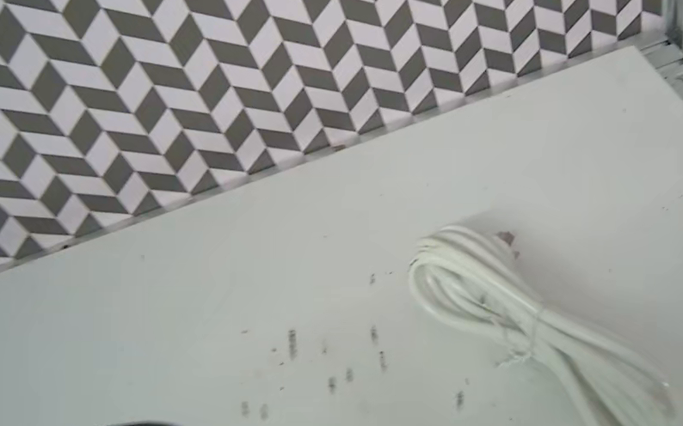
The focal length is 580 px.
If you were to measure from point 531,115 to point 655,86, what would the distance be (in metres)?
0.098

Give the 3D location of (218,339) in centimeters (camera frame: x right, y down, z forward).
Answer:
(-7.4, 7.5, 40.3)

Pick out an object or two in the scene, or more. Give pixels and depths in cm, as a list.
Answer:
- coil (536, 332): 29.0 cm

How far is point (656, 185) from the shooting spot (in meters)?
0.355

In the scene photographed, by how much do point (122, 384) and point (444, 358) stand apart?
0.208m

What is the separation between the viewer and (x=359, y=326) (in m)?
0.370

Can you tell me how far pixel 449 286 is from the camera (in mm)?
341

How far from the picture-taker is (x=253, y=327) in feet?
1.313

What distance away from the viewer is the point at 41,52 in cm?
43.9

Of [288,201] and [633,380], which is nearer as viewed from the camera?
[633,380]

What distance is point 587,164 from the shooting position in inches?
15.27

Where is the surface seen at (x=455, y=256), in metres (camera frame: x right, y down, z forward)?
(0.065, 0.022, 0.315)

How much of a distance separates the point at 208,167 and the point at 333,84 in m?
0.129

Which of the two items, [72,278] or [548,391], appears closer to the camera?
[548,391]

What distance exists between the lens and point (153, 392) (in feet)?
1.291

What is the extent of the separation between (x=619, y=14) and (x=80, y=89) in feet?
1.416

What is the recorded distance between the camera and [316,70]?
465 mm
